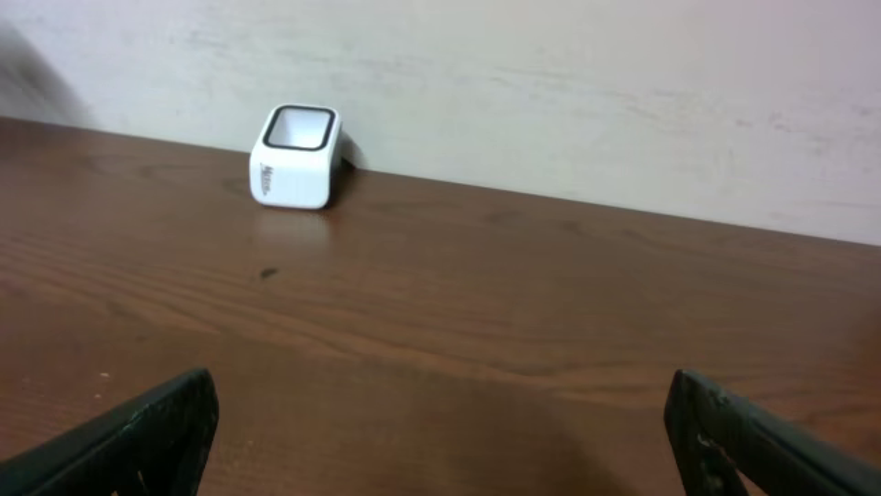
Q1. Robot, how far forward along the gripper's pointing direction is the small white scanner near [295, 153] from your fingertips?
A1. 0.407 m

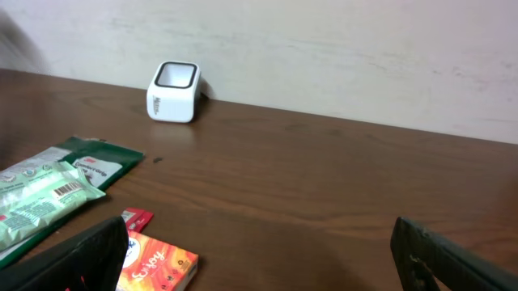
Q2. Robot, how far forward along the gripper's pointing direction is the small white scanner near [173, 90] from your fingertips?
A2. 0.407 m

